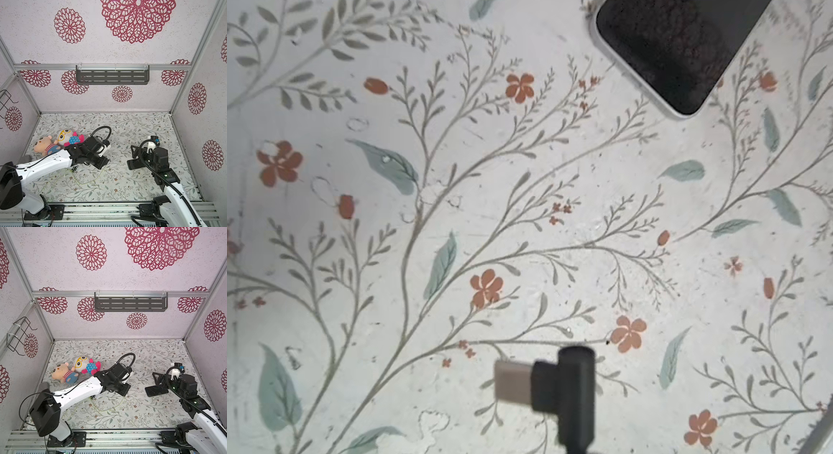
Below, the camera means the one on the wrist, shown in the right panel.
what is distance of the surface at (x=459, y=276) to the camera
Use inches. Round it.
Its depth is about 8 in.
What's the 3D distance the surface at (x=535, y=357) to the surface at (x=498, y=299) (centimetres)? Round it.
My estimate is 3 cm.
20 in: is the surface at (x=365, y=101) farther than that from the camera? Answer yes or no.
no
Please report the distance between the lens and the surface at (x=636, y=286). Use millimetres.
It's about 229 mm away.
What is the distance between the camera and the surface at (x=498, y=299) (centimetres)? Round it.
Approximately 22 cm.
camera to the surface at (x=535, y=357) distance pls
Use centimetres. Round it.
Around 22 cm.
